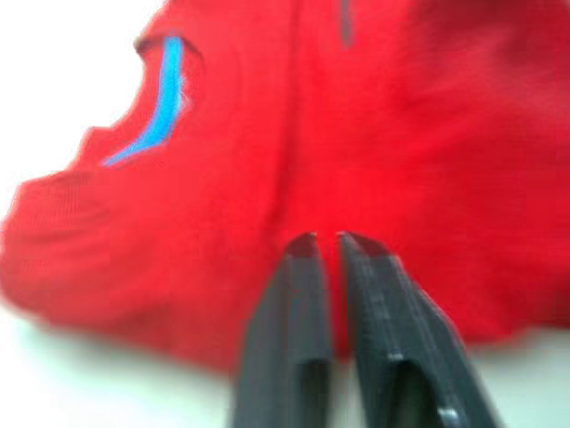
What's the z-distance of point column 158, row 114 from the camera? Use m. 0.170
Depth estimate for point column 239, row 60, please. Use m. 0.173
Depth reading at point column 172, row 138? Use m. 0.158
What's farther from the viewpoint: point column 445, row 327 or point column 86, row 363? point column 86, row 363
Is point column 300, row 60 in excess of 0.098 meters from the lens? Yes.
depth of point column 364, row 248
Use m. 0.080
